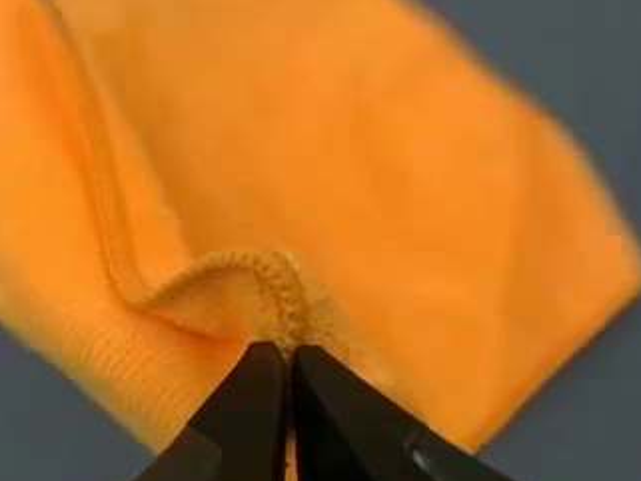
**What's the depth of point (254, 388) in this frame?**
The depth is 3 inches.

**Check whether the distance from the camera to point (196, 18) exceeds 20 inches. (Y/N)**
N

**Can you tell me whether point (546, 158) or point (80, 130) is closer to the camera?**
Going with point (80, 130).

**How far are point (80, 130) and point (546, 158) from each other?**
approx 9 inches

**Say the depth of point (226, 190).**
Somewhere near 12 inches.

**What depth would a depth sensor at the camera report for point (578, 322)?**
I'd estimate 11 inches.

